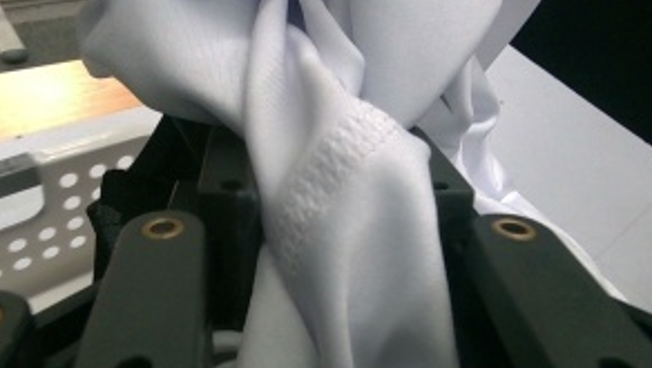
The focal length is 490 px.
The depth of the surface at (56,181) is 22.1 centimeters.
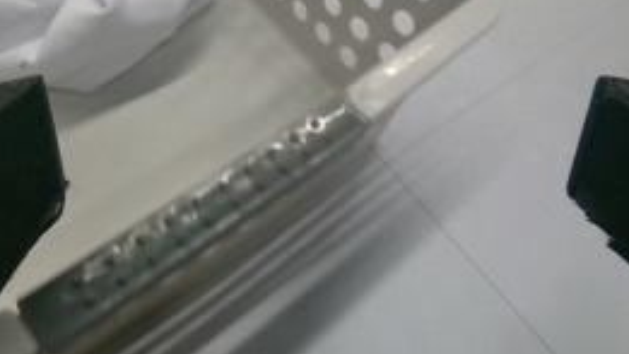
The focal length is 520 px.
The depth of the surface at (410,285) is 18.9 centimeters.
